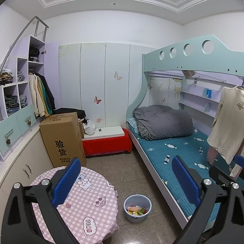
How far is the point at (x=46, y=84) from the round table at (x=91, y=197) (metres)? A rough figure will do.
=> ~1.63 m
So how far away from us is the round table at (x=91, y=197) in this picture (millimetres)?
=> ~489 mm
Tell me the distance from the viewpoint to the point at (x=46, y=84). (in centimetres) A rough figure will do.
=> ~140 cm
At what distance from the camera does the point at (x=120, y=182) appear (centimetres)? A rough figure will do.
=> ~138 cm
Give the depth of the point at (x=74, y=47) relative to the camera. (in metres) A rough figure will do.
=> ~1.46 m
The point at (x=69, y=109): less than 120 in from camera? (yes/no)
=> yes
